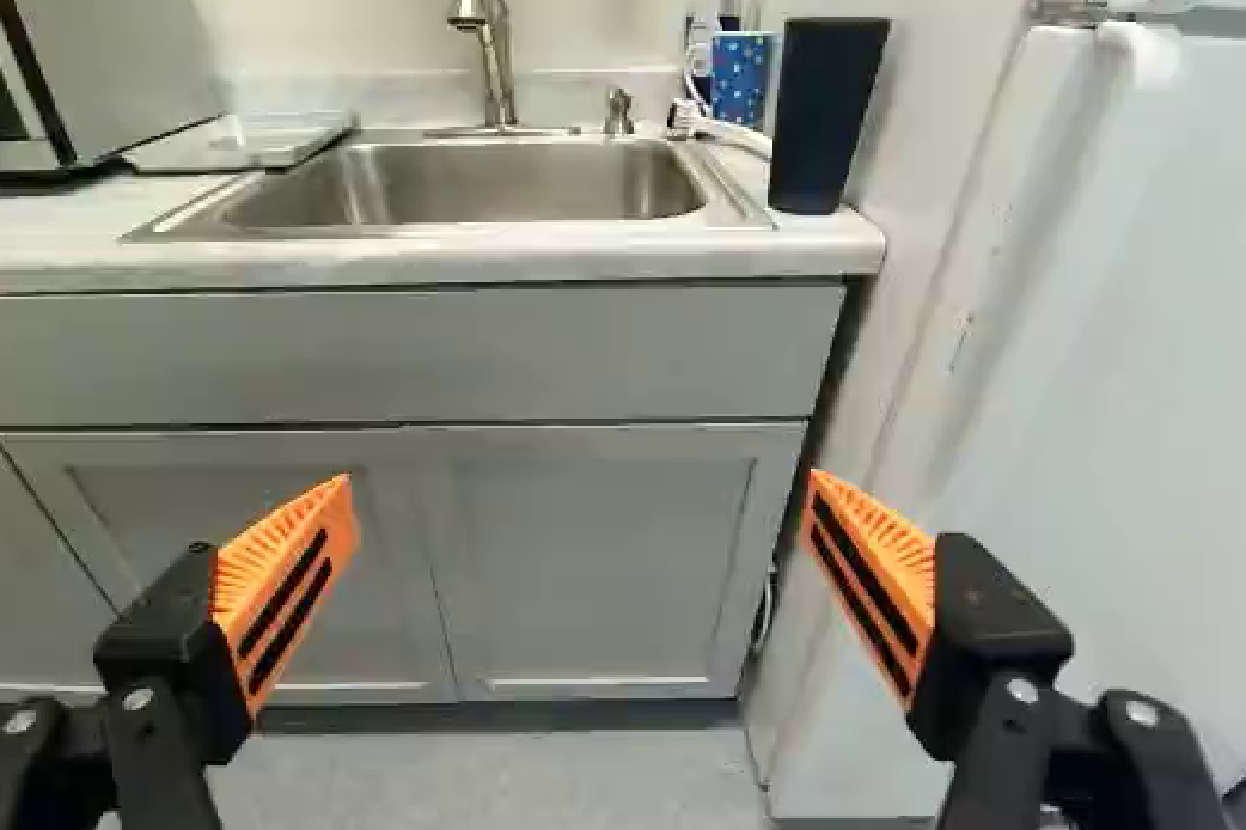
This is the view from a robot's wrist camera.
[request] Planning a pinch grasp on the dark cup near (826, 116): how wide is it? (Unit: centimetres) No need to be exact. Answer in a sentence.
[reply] A grasp on the dark cup near (826, 116) requires a jaw opening of about 8cm.
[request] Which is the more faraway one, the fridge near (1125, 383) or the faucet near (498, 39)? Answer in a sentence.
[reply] Of the two, the fridge near (1125, 383) and the faucet near (498, 39), the farther is the faucet.
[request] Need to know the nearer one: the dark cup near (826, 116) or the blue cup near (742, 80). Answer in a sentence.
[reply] Of the dark cup near (826, 116) and the blue cup near (742, 80), the camera is closer to the dark cup.
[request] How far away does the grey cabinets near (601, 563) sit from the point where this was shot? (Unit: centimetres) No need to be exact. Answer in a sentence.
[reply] Measured from the camera, the grey cabinets near (601, 563) is 73cm away.
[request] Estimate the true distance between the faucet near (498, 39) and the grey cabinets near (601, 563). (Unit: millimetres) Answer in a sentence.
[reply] Between the faucet near (498, 39) and the grey cabinets near (601, 563), the distance is 759mm.
